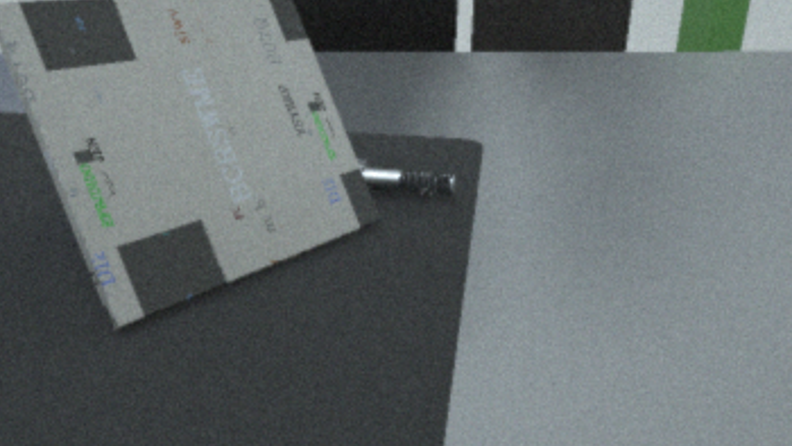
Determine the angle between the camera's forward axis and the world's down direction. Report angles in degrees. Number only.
68
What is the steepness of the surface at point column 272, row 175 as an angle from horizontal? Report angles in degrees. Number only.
59
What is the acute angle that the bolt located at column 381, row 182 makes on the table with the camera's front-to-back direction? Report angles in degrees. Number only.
80
